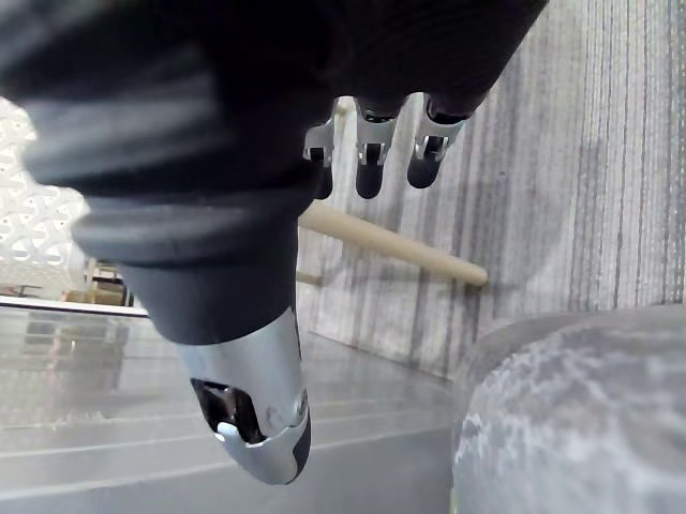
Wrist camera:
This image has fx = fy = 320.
Input: Order the spot at (x=329, y=183) and the spot at (x=363, y=115) by distance to the camera: which is closest? Reply in plain English.
Output: In the comparison between the spot at (x=329, y=183) and the spot at (x=363, y=115), the closer to the camera is the spot at (x=363, y=115).
Input: How far from the camera would you say the spot at (x=205, y=411) is? Reply in plain English.
Output: Along the camera's viewing axis, the spot at (x=205, y=411) is 6.3cm out.
Input: If I'm looking through this camera, how far away is the spot at (x=203, y=117)? Reply in plain English.
Output: The photo places the spot at (x=203, y=117) at a depth of 4.2cm.
Input: Depth estimate for the spot at (x=644, y=446), please. Reply in plain English.
Output: The range from the camera to the spot at (x=644, y=446) is 12.0cm.
Input: What distance is the spot at (x=651, y=455) from the camera at? Reply in plain English.
Output: From the lens, the spot at (x=651, y=455) is about 11.7cm away.
Input: Estimate how far from the lens the spot at (x=21, y=64) is. Reply in plain English.
Output: The camera depth at the spot at (x=21, y=64) is 3.8cm.
Input: The spot at (x=651, y=455) to the spot at (x=363, y=115), how far? Reply in plain English.
Output: From the spot at (x=651, y=455) to the spot at (x=363, y=115) it is 17.5cm.
